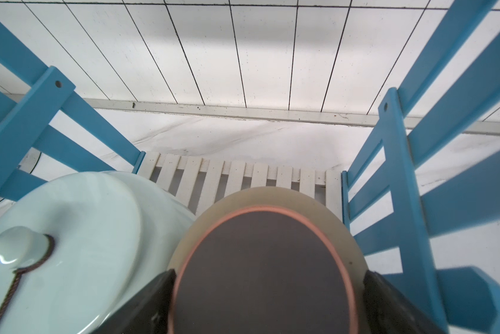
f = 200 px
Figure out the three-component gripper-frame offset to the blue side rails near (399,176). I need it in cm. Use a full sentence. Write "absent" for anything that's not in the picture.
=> The blue side rails near (399,176) are 8.3 cm to the right, 2.6 cm up and 5.2 cm forward.
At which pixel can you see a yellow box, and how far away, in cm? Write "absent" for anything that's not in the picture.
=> absent
